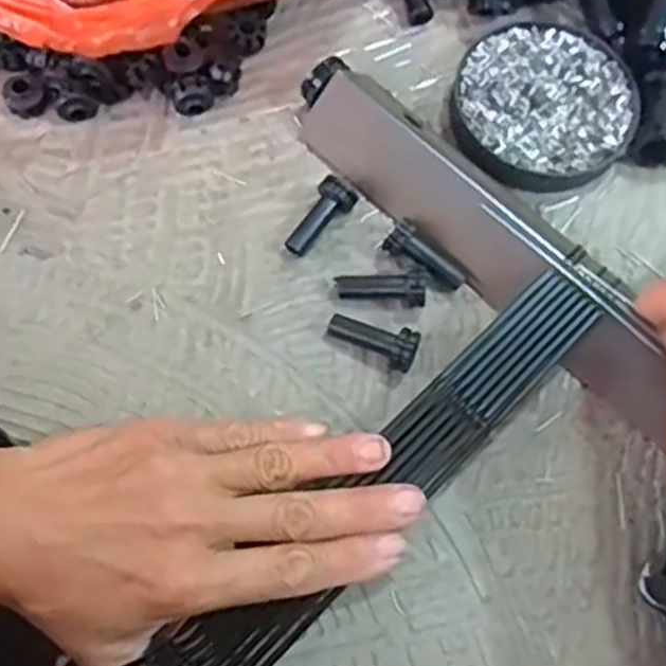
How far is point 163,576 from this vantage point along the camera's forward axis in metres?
0.275

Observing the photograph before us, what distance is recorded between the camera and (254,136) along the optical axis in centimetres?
38.6

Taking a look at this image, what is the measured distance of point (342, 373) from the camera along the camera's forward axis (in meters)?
0.346

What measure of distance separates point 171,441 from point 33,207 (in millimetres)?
138

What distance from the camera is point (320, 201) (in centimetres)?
36.5

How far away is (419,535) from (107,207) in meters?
0.198

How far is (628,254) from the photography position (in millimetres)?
376

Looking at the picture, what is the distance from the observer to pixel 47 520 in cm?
28.6

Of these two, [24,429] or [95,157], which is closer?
[24,429]

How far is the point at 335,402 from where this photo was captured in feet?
1.120

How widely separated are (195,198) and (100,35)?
0.078 meters

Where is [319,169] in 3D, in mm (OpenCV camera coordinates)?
(-6, -75, 381)

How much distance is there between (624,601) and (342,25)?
0.295 metres

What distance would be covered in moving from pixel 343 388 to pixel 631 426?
12.1 cm

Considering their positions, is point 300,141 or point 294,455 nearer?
point 294,455

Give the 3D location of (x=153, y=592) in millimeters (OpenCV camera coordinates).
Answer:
(-61, 87, 275)

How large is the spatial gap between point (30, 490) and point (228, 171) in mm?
169

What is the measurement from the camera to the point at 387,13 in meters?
0.417

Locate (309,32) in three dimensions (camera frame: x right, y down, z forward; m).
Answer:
(-0.012, -0.149, 0.411)

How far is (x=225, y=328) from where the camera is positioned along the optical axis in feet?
1.150

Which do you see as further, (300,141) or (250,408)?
(300,141)

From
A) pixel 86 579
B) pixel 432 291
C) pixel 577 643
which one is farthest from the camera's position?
pixel 432 291

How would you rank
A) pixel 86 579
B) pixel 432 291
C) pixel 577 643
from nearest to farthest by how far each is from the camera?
pixel 86 579, pixel 577 643, pixel 432 291
